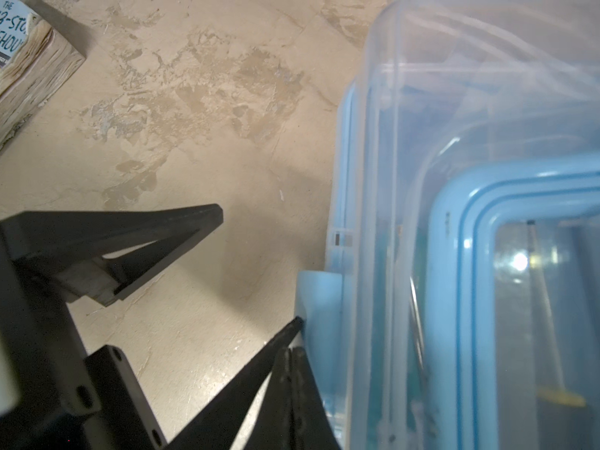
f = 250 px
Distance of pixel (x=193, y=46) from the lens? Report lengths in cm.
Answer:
~25.7 centimeters.
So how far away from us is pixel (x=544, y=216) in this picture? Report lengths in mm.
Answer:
~80 millimeters.
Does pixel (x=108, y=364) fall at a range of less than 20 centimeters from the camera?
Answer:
Yes.
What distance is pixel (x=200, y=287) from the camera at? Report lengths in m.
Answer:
~0.212 meters.
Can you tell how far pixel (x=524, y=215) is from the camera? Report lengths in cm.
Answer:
~8.0 centimeters.
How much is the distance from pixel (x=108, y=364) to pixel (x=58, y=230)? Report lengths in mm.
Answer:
~59 millimeters.
